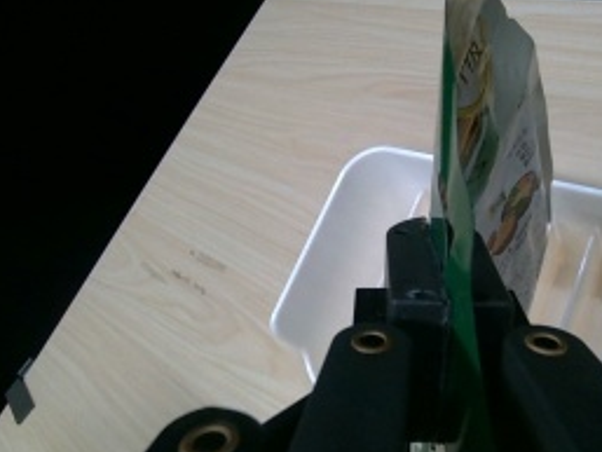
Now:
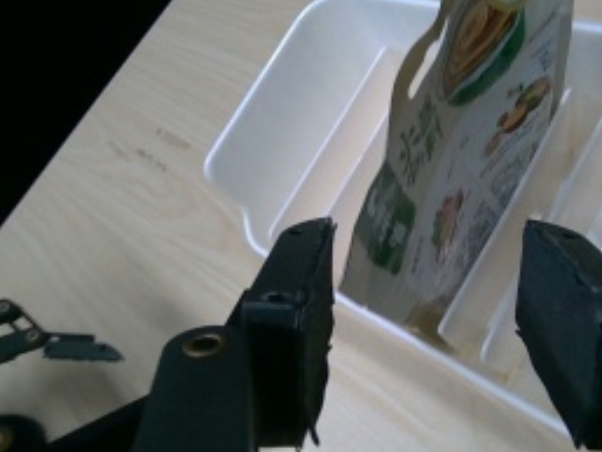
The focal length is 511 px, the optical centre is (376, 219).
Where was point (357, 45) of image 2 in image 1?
[394, 189]
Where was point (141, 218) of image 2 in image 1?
[186, 343]
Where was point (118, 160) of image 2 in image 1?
[154, 282]
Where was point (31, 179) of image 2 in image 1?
[64, 300]
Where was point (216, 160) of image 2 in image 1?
[281, 315]
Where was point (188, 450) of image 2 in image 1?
on the gripper
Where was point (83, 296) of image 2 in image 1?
[135, 425]
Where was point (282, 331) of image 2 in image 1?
on the gripper
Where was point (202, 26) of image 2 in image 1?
[223, 145]
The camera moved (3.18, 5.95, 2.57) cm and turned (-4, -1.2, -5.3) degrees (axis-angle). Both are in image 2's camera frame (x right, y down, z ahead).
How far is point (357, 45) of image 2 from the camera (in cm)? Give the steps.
Match in image 1: (394, 189)
Lens distortion: small
Without the rotation = (394, 189) rotated by (4, 1.2, 5.3) degrees = (409, 155)
Disparity in y = 155 - 45 = 110 px
Pixels from centre = 155 - 219 = -64 px
Depth = (focal length * move down - pixels from centre * move ahead) / disparity = (511 * 5.95 - (-64) * 2.57) / 110 = (3040.45 - (-164.48)) / 110 = 3204.93 / 110 = 29.1 cm
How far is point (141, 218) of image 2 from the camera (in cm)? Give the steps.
Match in image 1: (186, 343)
Lens distortion: small
Without the rotation = (186, 343) rotated by (4, 1.2, 5.3) degrees = (192, 288)
Disparity in y = 288 - 218 = 70 px
Pixels from centre = 288 - 219 = 69 px
Depth = (focal length * move down - pixels from centre * move ahead) / disparity = (511 * 5.95 - 69 * 2.57) / 70 = (3040.45 - 177.33) / 70 = 2863.12 / 70 = 40.9 cm
